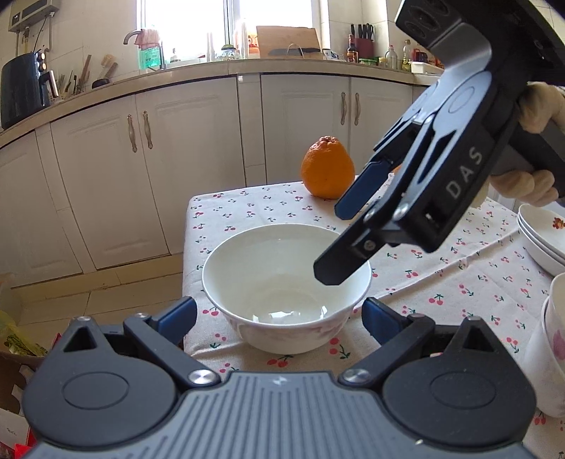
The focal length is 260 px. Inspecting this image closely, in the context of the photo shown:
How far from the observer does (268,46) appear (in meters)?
1.108

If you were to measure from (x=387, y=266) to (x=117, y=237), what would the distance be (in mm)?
1042

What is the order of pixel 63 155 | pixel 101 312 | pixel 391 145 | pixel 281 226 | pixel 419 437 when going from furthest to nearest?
1. pixel 101 312
2. pixel 63 155
3. pixel 281 226
4. pixel 391 145
5. pixel 419 437

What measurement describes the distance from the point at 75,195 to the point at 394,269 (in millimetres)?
1084

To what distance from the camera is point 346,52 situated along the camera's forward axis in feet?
4.105

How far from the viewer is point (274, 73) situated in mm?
826

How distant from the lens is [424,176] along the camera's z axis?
0.079 m

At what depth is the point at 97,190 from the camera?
2.699ft

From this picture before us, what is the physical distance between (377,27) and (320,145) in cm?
141.8

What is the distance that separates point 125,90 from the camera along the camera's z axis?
0.668 metres

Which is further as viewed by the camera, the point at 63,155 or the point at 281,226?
the point at 63,155

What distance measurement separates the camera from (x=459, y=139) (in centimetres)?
6.7

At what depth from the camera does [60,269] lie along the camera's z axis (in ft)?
2.950

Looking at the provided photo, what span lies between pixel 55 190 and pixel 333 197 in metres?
1.038

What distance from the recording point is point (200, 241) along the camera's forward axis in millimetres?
300

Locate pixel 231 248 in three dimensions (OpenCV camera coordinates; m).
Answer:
(-0.035, 0.008, 0.191)

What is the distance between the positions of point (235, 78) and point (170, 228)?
631 mm

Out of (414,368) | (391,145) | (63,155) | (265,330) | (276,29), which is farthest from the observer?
(276,29)

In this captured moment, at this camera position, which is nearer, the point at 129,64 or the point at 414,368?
the point at 414,368

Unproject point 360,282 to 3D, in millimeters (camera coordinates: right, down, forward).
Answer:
(48, 28, 151)

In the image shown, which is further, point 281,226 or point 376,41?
point 376,41

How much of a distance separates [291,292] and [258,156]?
2.811 feet

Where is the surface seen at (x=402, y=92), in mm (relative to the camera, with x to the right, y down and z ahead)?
(570, -674, 997)
